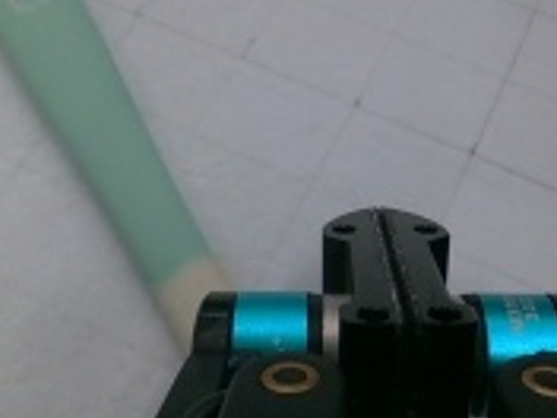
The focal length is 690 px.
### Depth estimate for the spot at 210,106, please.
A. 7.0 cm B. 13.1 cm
B

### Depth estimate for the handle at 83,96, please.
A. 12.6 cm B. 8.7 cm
A

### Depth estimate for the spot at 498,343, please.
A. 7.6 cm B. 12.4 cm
A

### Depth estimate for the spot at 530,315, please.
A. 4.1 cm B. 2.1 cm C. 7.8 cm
C

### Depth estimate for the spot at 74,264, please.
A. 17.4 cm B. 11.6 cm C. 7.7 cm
B

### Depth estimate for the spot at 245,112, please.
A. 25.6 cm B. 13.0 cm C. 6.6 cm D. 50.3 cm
B

